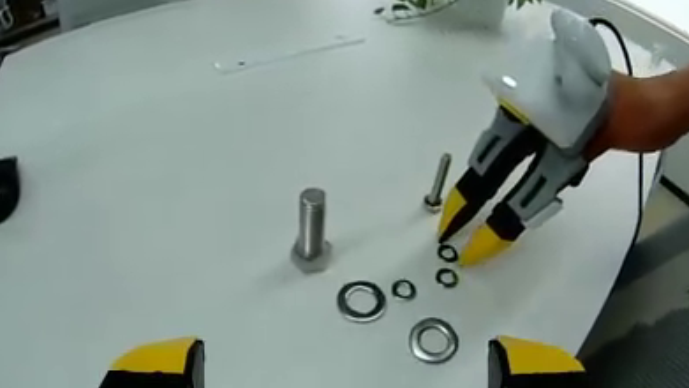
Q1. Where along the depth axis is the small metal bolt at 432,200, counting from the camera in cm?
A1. About 34.2cm

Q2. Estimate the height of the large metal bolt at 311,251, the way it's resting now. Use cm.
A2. About 6.7cm

